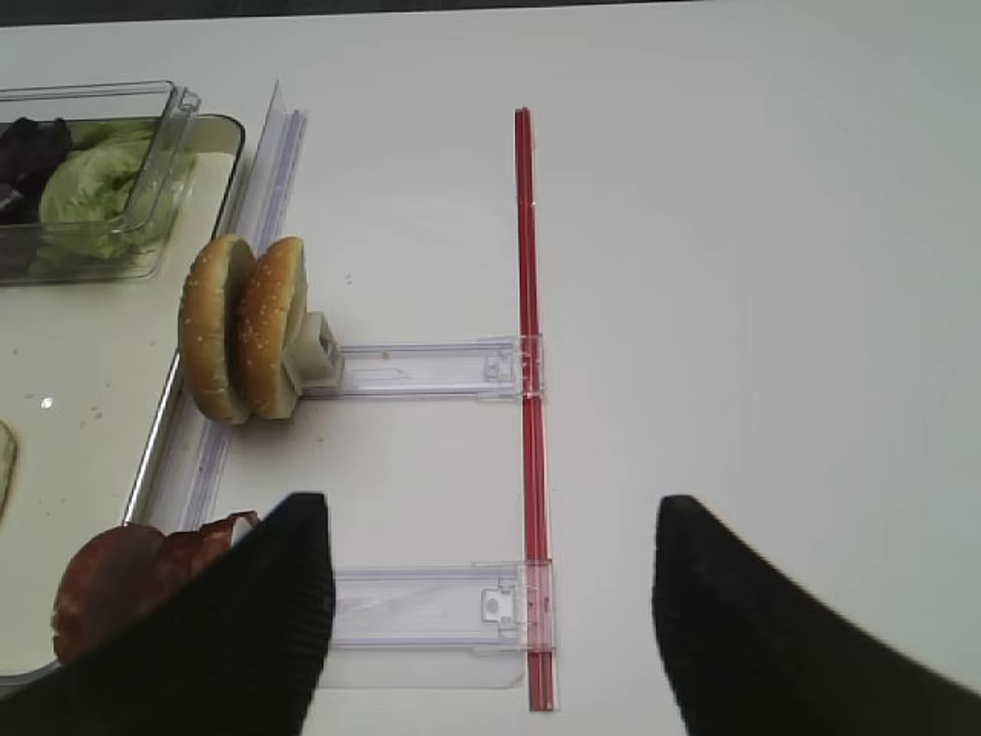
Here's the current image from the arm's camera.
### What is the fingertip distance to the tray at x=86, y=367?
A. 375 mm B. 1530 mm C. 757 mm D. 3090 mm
A. 375 mm

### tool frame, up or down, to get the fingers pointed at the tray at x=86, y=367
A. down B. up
A. down

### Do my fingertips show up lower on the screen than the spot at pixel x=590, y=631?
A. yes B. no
B. no

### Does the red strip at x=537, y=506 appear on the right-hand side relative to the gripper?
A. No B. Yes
B. Yes

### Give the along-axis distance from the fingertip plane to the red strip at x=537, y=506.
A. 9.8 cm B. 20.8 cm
B. 20.8 cm

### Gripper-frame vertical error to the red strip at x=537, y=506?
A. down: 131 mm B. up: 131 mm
A. down: 131 mm

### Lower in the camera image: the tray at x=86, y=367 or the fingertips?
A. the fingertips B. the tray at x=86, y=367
A. the fingertips

